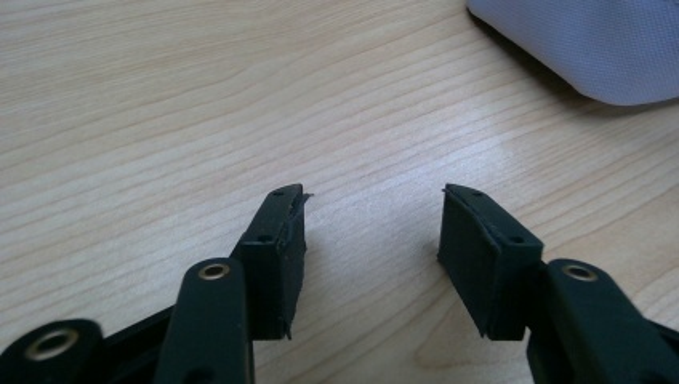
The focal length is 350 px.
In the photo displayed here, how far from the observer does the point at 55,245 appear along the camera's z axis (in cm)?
11.1

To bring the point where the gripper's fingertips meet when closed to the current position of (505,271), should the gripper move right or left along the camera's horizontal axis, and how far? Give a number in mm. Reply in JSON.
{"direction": "right", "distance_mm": 23}

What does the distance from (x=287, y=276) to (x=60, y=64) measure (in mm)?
154

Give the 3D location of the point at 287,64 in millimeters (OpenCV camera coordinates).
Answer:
(-23, -55, 150)

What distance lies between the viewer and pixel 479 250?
74 mm

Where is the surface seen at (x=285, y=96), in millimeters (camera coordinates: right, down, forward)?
(-22, -39, 141)

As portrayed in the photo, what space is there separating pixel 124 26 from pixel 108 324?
13.7 centimetres

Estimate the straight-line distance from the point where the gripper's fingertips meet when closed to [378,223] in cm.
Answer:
0.4

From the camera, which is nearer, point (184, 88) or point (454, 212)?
point (454, 212)

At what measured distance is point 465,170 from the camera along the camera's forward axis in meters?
0.124

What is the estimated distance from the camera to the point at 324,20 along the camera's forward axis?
0.164 meters

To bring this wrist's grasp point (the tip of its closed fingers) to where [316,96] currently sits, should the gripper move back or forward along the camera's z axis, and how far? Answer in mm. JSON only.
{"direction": "forward", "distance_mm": 27}

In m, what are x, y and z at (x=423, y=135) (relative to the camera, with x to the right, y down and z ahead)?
(0.032, -0.022, 0.131)

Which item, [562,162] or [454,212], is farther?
[562,162]

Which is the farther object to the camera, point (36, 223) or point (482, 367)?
point (36, 223)

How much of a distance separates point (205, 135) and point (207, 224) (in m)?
0.038

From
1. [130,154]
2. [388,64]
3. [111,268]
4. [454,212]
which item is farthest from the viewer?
[388,64]

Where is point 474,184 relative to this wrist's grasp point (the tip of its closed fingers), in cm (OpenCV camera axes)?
(3.8, -1.0, 0.8)

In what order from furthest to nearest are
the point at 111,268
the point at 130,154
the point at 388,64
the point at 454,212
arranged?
the point at 388,64
the point at 130,154
the point at 111,268
the point at 454,212

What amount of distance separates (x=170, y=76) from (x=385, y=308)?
12.8cm

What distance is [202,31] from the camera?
161 millimetres

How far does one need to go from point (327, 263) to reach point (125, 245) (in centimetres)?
6.5

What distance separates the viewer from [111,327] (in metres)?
0.099

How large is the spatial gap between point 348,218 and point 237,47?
0.097 m

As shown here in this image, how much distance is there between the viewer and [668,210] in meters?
0.116

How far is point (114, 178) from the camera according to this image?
0.403 feet

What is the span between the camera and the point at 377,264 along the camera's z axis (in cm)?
10.8
